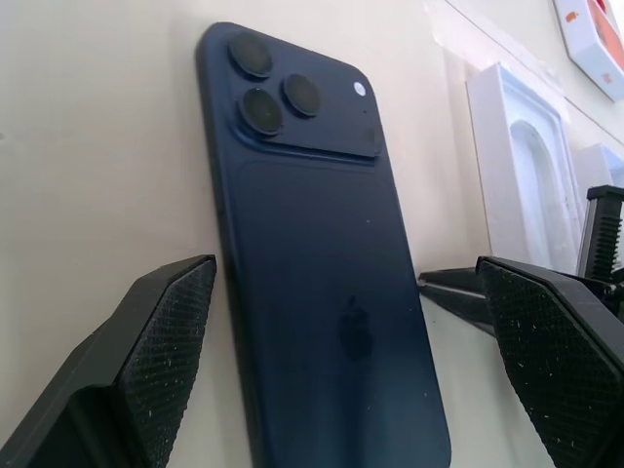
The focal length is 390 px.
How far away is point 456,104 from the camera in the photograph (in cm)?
22.6

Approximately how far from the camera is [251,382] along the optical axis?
0.323 feet

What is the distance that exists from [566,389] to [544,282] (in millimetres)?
20

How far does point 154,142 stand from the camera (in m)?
0.104

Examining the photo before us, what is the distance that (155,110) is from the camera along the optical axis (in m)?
0.106

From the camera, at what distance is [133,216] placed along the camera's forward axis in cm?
9.5

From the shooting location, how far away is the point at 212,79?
114 millimetres

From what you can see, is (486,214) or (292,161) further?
(486,214)

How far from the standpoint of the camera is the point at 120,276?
8.9cm

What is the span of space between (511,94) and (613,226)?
0.118 m

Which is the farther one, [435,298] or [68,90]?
[435,298]

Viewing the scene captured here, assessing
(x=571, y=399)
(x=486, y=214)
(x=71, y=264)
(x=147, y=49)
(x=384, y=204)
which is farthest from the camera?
(x=486, y=214)

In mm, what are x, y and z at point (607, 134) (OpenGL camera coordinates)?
(358, 124, -454)

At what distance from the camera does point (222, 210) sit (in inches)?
4.23

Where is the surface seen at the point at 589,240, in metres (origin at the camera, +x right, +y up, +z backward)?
(0.128, -0.002, -0.173)

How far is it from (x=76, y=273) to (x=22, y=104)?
0.042 metres
